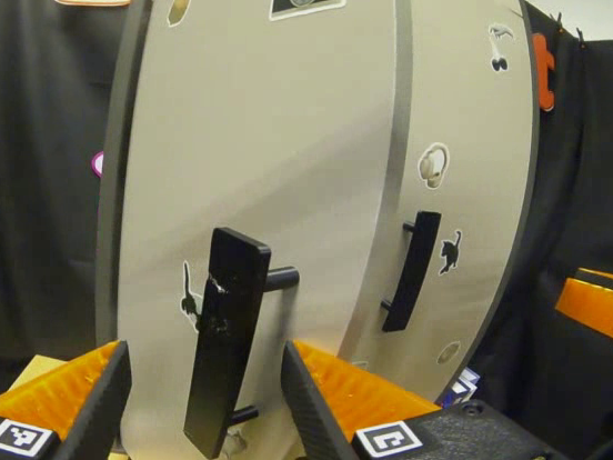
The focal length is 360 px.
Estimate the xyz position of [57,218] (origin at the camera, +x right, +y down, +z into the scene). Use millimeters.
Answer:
(-482, -15, 570)

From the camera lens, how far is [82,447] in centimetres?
6.2

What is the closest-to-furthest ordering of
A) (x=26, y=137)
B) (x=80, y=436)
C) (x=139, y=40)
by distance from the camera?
(x=80, y=436) < (x=139, y=40) < (x=26, y=137)

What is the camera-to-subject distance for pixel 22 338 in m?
0.598

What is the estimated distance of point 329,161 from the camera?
13.7 centimetres

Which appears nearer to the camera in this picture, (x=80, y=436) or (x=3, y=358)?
(x=80, y=436)

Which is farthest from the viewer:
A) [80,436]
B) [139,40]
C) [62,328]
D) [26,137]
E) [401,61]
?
[62,328]

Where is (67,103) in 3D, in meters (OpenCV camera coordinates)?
(-0.439, -0.267, 0.514)

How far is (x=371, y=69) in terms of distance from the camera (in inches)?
4.68

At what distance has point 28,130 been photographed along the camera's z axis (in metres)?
0.491

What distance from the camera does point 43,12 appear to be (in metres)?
0.428

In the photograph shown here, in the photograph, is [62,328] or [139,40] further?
[62,328]

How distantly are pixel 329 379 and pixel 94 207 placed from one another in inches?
25.07

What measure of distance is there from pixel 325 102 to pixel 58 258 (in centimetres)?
69.7

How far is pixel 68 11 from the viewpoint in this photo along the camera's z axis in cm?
45.0

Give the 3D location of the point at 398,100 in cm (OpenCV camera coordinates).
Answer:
(3.5, -5.0, 11.6)

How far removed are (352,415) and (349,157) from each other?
0.331ft

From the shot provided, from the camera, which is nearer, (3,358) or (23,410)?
(23,410)

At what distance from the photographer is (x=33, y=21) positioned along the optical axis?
424 mm

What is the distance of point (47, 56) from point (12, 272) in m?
0.522

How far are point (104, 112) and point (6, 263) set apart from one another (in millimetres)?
422

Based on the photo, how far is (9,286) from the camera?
21.73 inches

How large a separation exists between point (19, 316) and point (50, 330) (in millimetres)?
83
